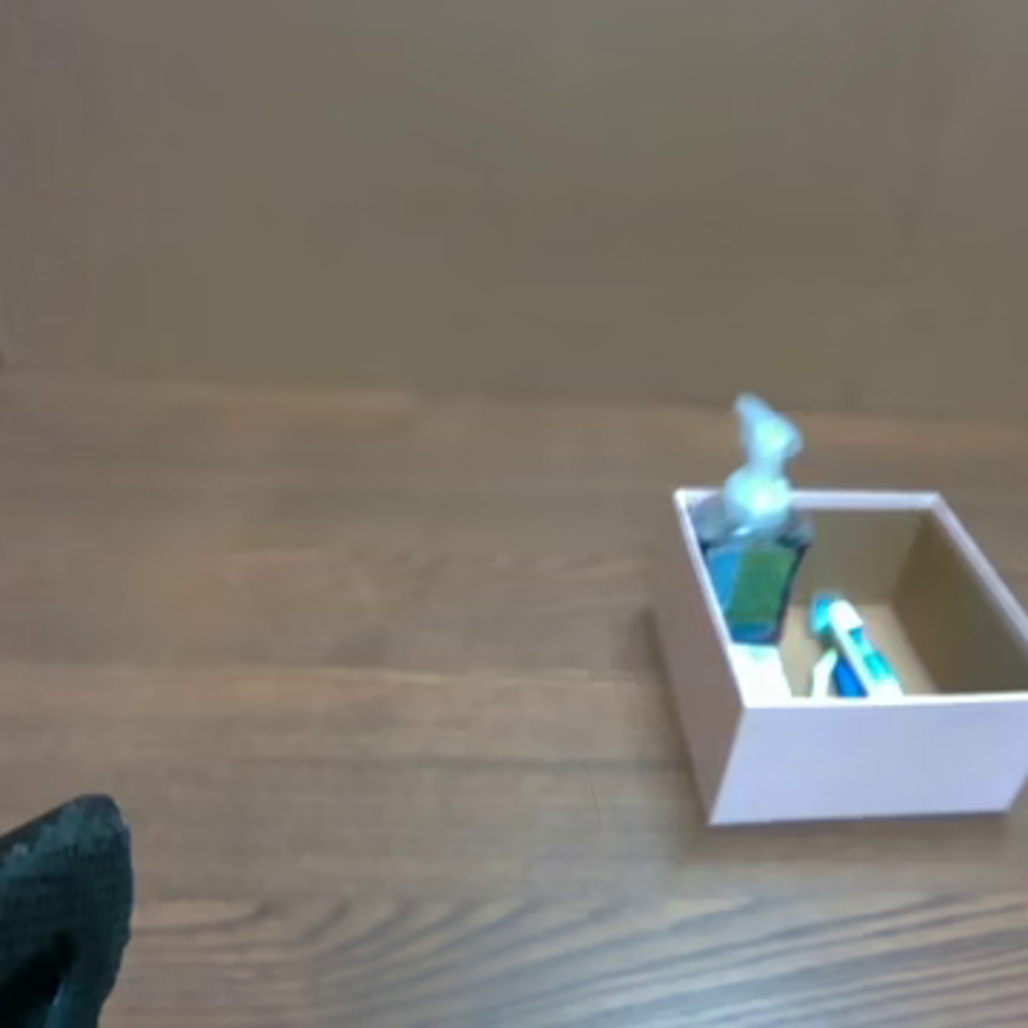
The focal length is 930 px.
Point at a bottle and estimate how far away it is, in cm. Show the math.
Position in the image: (749, 526)
Edge pixels: (700, 505), (809, 539)
Size in the image = √((809 - 700)² + (539 - 505)²) = 114 px
Actual size ≈ 7.2 cm
Depth = focal length × actual size / size in the image = 930 × 7.2 / 114 = 58.7 cm
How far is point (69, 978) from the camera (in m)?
0.08
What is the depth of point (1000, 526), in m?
0.80
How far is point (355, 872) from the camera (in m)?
0.48
